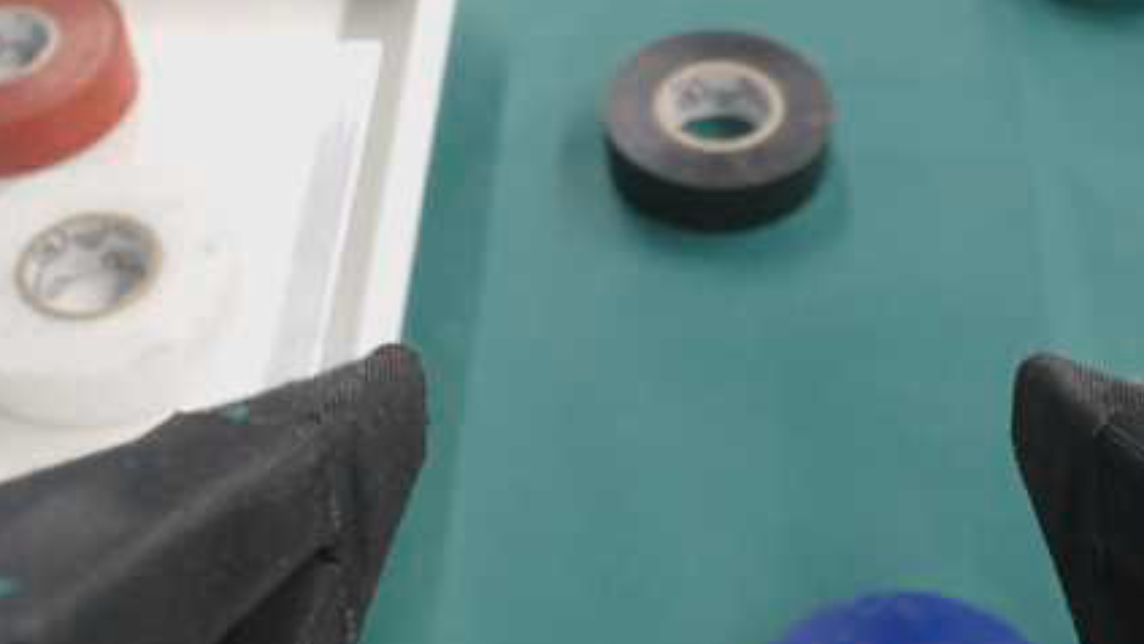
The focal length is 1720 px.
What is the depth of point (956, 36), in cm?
54.9
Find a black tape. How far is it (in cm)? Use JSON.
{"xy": [715, 115], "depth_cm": 51.8}
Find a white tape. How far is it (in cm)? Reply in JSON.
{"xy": [85, 285], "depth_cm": 45.1}
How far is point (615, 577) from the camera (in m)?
0.415
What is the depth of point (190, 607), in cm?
10.9
